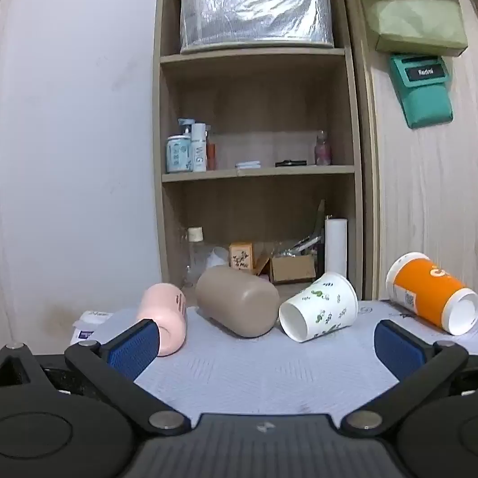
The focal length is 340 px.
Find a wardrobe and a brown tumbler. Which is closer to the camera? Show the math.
Wardrobe: pixel (450, 192), depth: about 70.6 cm
Brown tumbler: pixel (235, 298), depth: about 38.7 cm
Comparison: 38.7 < 70.6
Closer to the camera: brown tumbler
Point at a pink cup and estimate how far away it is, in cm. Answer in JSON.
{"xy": [162, 302], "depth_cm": 36.9}
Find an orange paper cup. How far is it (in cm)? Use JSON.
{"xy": [417, 284], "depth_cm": 41.3}
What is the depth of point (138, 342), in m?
0.12
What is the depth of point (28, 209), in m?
1.10
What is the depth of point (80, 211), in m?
1.12
